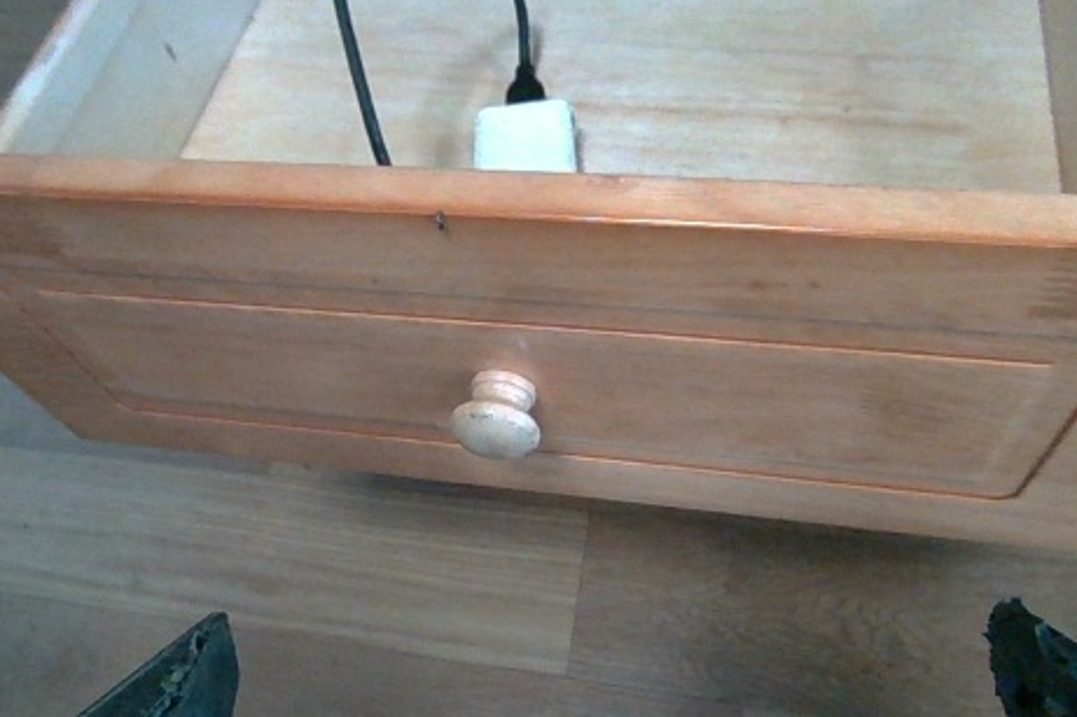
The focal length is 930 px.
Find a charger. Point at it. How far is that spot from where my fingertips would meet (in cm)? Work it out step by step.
Where the fingertips would meet: at (595, 637), depth ≈ 10.0 cm
Charger: at (529, 136), depth ≈ 33.8 cm
Ahead = object depth - fingertip depth = 33.8 - 10.0 = 23.8 cm
Right of the fingertips ≈ -0.6 cm
Down from the fingertips ≈ -12.9 cm
Distance = √(ahead² + right² + down²) = √(23.8² + (-0.6)² + (-12.9)²) = 27.1 cm
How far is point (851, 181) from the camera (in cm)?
33.0
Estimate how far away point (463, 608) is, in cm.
58.9
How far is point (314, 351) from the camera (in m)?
0.271
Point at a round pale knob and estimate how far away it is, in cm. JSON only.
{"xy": [498, 419], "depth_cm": 24.9}
